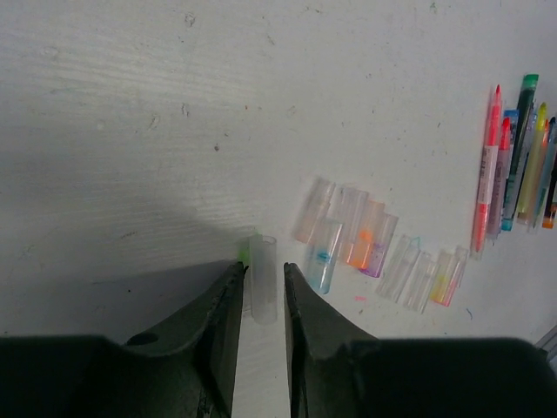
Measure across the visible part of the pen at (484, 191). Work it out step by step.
Real span ≈ 14.9 cm
Edge pixels: (476, 259), (498, 85)
Span in the image = √((498 − 476)² + (259 − 85)²) = 175 px
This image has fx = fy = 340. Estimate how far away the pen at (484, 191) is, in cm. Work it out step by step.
Distance = focal length × real span / span in the image = 340 × 14.9 / 175 = 28.9 cm
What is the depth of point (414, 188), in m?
0.22
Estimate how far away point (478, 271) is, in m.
0.32
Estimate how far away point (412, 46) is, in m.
0.19
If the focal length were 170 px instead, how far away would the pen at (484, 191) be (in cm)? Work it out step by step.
Distance = focal length × real span / span in the image = 170 × 14.9 / 175 = 14.5 cm
